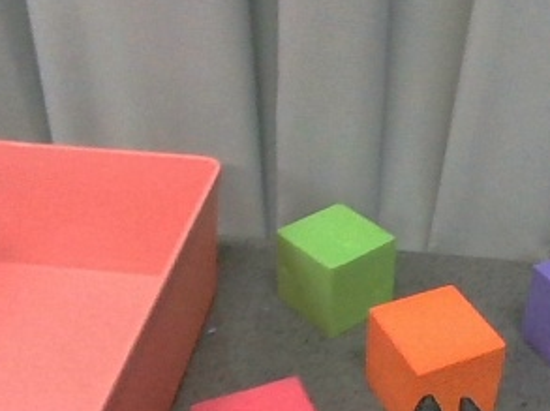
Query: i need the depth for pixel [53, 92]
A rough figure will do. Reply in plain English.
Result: The z-distance from the camera to pixel [53, 92] is 0.61 metres.
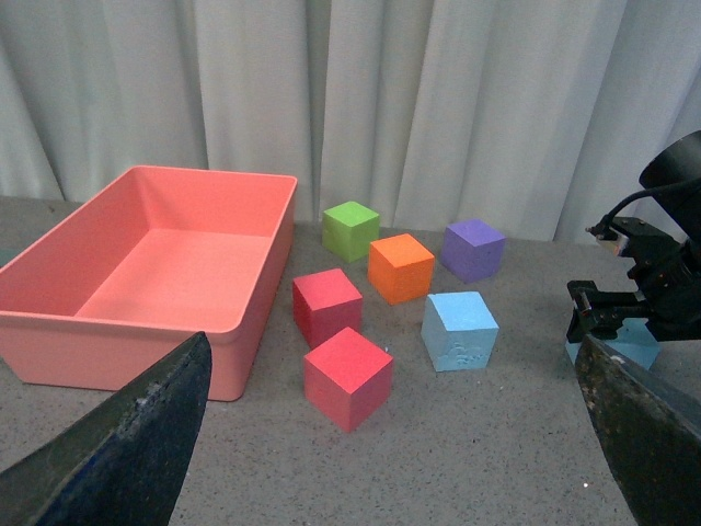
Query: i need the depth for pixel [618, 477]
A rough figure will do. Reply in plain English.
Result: The z-distance from the camera to pixel [618, 477] is 0.09 metres.
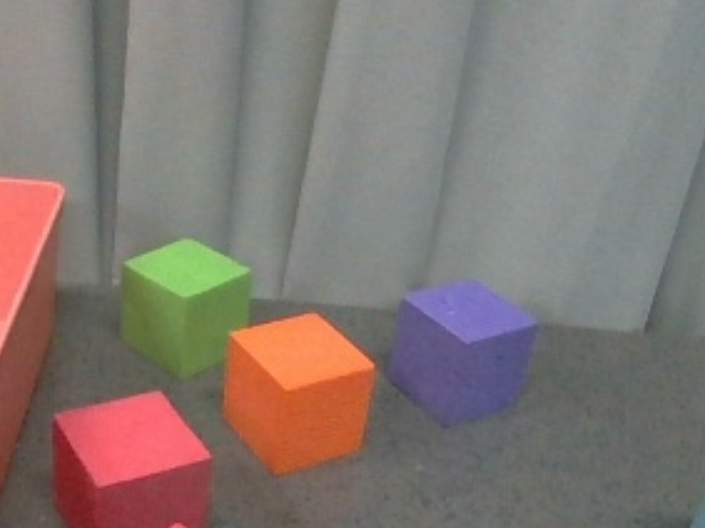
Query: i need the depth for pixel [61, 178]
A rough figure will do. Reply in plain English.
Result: The z-distance from the camera to pixel [61, 178] is 0.69 metres.
